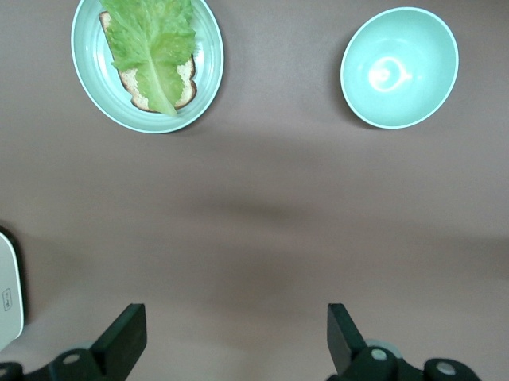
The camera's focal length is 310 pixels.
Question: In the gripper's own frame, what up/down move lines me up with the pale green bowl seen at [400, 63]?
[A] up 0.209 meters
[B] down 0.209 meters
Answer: [A] up 0.209 meters

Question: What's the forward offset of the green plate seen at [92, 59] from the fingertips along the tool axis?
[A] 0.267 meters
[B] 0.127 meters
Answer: [A] 0.267 meters

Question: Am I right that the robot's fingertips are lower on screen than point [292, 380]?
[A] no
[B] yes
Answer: [A] no

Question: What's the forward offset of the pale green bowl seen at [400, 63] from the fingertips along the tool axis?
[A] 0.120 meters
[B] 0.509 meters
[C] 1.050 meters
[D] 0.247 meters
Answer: [D] 0.247 meters

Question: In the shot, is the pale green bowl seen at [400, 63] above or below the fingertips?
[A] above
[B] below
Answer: [A] above

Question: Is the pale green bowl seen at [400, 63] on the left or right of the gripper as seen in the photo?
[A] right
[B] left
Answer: [A] right

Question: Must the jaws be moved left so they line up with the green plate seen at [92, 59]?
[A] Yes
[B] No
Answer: [A] Yes

